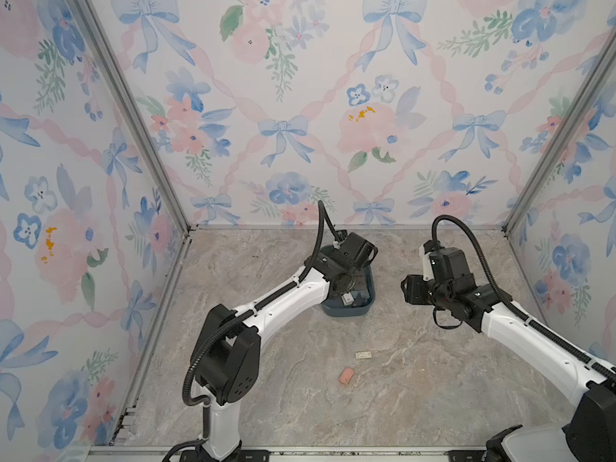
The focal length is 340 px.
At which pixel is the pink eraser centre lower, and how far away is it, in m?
(347, 372), 0.889 m
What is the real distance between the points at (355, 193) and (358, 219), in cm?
11.9
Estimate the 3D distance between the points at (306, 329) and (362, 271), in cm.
28.0
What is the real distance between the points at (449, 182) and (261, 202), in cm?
63.8
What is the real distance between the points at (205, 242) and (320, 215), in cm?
68.3
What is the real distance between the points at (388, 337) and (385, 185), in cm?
49.8
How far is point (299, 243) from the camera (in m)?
1.180
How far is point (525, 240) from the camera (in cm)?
117.7
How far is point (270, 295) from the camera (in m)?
0.540
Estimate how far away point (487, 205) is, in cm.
119.3
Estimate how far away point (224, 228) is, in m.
1.223
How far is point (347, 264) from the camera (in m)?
0.683
